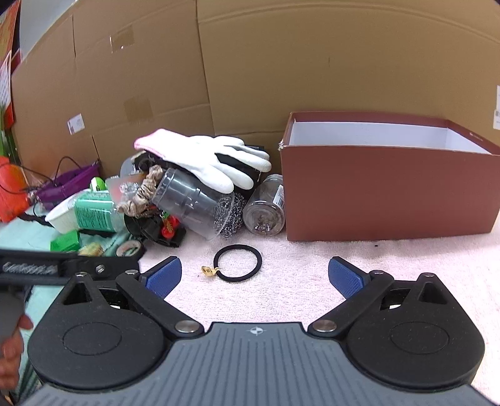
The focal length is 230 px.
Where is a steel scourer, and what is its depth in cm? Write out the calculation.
Pixel: (233, 212)
Edge pixels: (224, 237), (232, 192)
Apparent span = √((232 - 224)² + (237 - 192)²) = 46 px
Actual span ≈ 5.1 cm
Distance from the camera = focal length × actual span / apparent span = 230 × 5.1 / 46 = 25.5 cm
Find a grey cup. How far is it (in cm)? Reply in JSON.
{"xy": [191, 200], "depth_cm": 23.4}
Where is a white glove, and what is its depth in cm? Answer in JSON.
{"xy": [212, 159], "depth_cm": 24.8}
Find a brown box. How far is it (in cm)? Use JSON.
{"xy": [387, 194], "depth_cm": 19.9}
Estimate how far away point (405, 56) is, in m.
0.264
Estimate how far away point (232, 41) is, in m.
0.319
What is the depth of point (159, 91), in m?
0.389
